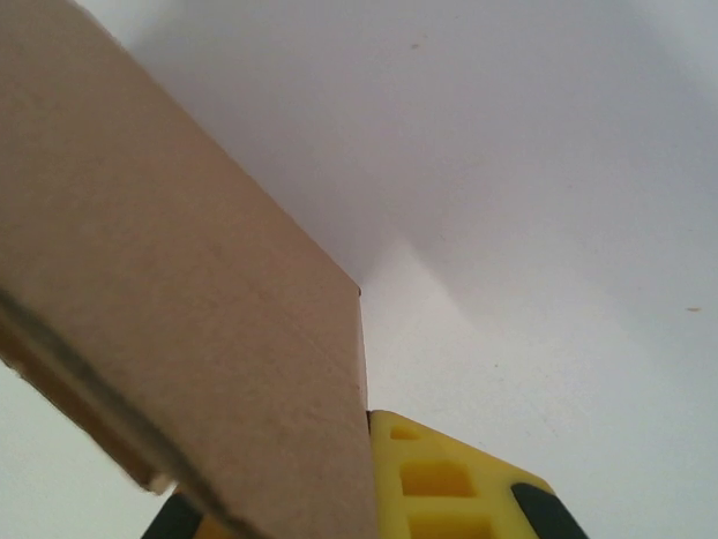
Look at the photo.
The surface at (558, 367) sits 21.4 centimeters from the camera.
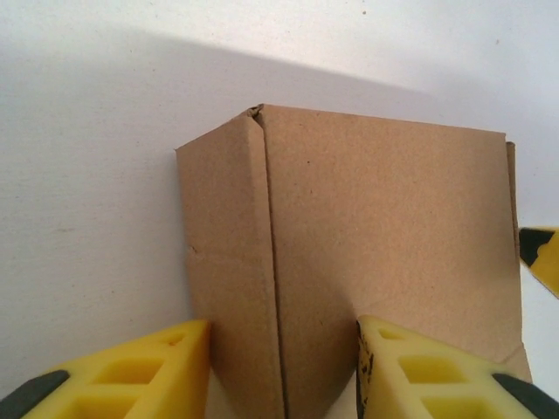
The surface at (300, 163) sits 8.1 centimeters from the camera.
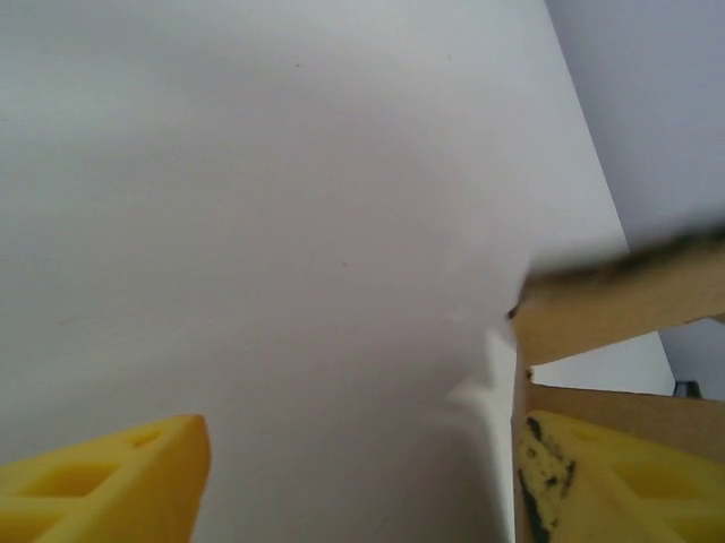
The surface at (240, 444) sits 15.3 centimeters from the camera.
